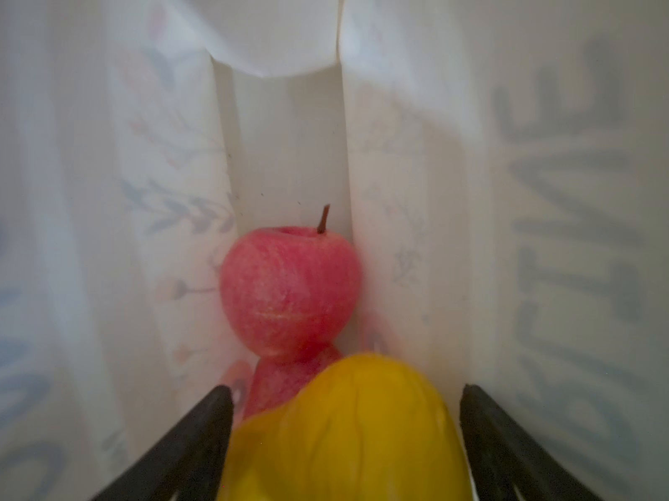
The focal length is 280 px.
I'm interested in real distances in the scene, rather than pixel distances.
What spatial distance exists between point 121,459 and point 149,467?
58 mm

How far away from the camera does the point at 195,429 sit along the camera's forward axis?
0.248ft

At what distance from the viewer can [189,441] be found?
0.072 metres

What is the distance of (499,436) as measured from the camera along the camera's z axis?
0.072 m

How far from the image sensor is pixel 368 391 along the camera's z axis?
0.284ft

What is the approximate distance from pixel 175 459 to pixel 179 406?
6.2 centimetres

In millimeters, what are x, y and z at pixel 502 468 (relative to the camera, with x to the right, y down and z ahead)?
(44, 53, 73)

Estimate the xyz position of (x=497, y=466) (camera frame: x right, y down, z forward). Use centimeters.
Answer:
(4.4, 5.4, 7.5)

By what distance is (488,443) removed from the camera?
0.078 meters

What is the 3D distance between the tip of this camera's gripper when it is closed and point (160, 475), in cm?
5.2

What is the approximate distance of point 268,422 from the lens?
9.3cm

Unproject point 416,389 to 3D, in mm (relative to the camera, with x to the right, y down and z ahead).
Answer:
(26, 41, 90)

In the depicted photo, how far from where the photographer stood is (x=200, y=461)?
80 mm

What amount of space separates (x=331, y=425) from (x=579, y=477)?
6.6cm

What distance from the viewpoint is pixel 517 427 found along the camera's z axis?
0.239 feet

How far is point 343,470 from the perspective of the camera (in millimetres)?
76

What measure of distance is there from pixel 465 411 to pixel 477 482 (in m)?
0.017

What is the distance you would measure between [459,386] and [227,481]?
0.081m

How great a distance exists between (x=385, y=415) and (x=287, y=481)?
31mm
